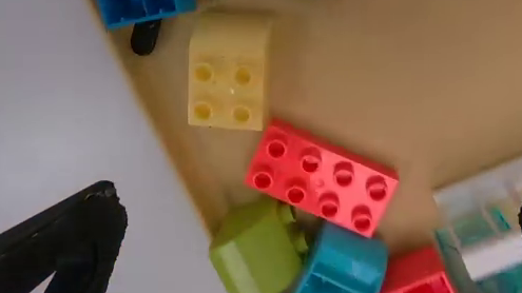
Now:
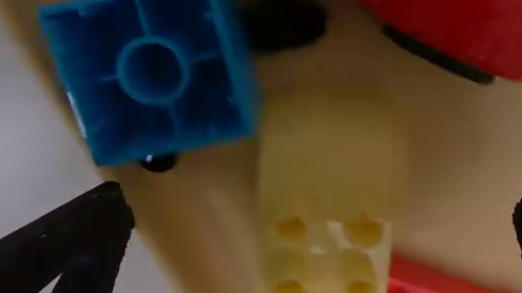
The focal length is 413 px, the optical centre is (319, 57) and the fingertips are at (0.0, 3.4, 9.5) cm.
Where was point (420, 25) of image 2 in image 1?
out of view
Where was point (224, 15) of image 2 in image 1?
out of view
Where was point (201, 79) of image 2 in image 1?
out of view
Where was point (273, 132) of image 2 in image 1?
[200, 25]
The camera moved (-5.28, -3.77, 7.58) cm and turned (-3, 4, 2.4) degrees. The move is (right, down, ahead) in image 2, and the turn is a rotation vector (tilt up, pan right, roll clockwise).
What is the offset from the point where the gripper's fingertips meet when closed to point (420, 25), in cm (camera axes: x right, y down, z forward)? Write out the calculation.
Same point in image 1: out of view, so can't triangulate
Estimated depth ≈ 8.0 cm
Right of the camera = (x − centre x) × depth / focal length = (420 − 319) × 8.0 / 413 = 2.0 cm
Down from the camera = (y − centre y) × depth / focal length = (25 − 57) × 8.0 / 413 = -0.6 cm
From the fingertips = (right, down, depth) − fingertips = (2.0, -0.6, 8.0) − (0.0, 3.4, 9.5) = (2.0, -4.0, -1.5) cm
Between the fingers? no
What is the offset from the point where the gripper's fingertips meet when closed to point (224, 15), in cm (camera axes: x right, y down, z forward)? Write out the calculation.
Same point in image 1: out of view, so can't triangulate
Estimated depth ≈ 7.6 cm
Right of the camera = (x − centre x) × depth / focal length = (224 − 319) × 7.6 / 413 = -1.7 cm
Down from the camera = (y − centre y) × depth / focal length = (15 − 57) × 7.6 / 413 = -0.8 cm
From the fingertips = (right, down, depth) − fingertips = (-1.7, -0.8, 7.6) − (0.0, 3.4, 9.5) = (-1.7, -4.2, -1.9) cm
Between the fingers? no
